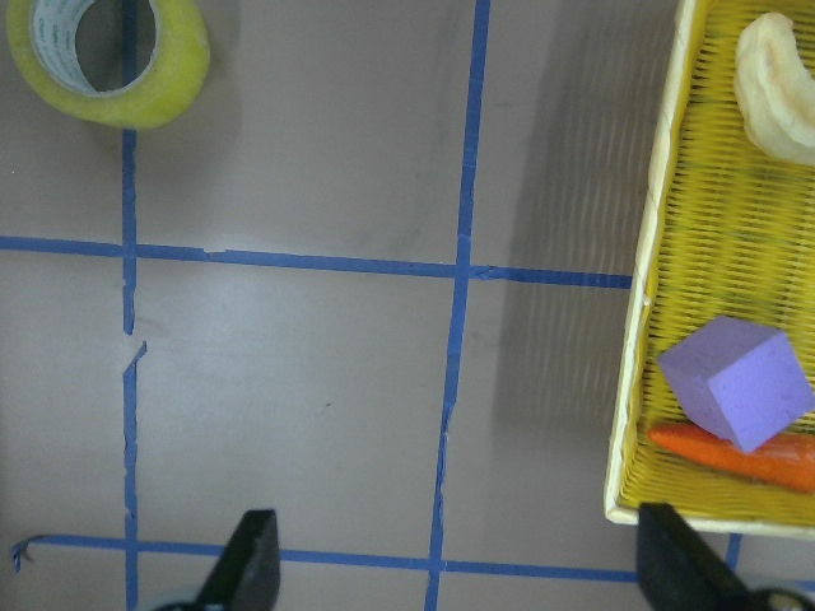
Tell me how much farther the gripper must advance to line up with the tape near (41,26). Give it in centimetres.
Approx. 22.9 centimetres
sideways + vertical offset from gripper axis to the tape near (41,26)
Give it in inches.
9.7 inches to the left and 8.3 inches up
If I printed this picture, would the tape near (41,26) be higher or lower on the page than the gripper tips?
Higher
